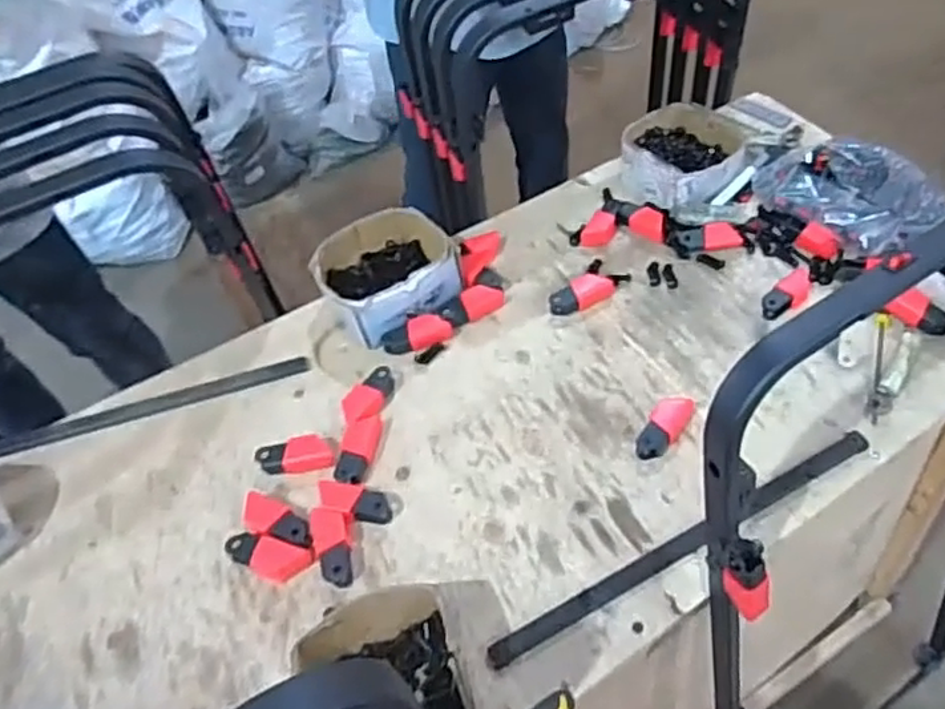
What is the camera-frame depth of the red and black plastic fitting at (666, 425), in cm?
88.6
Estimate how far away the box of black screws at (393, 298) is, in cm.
107.5
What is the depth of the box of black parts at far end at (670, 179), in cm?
118.4
